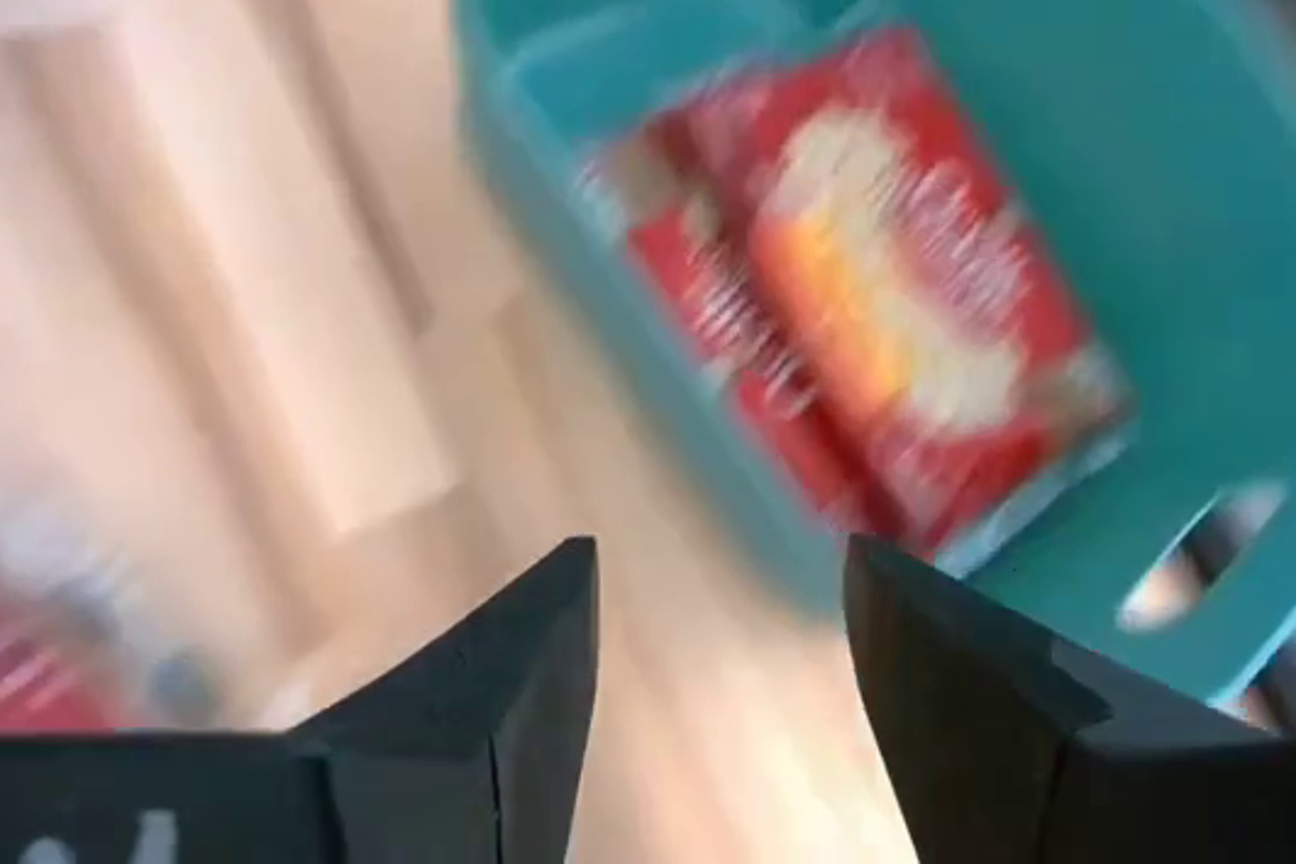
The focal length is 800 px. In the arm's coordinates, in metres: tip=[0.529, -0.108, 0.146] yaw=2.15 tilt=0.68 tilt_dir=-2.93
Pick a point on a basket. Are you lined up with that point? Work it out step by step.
Basket: pixel (1248, 279)
Spot straight below the gripper: (557, 609)
Error right in the picture ≈ 0.202 m
Error up in the picture ≈ 0.100 m
Picture right, in the arm's axes = (cos(yaw), sin(yaw)) = (cos(2.15), sin(2.15)) = (-0.547, 0.837)
Picture up, in the arm's axes = (-sin(yaw), cos(yaw)) = (-0.837, -0.547)
Move = error right * picture right + error up * picture up = 0.202 * (-0.547, 0.837) + 0.100 * (-0.837, -0.547) = (-0.194, 0.114) m
New position = tip + move = (0.529, -0.108) + (-0.194, 0.114) = (0.335, 0.006) m
Length of the move = sqrt((-0.194)^2 + 0.114^2) = 0.225 m
Lined up (within 0.02 m)? 0.225 >= 0.02, so no
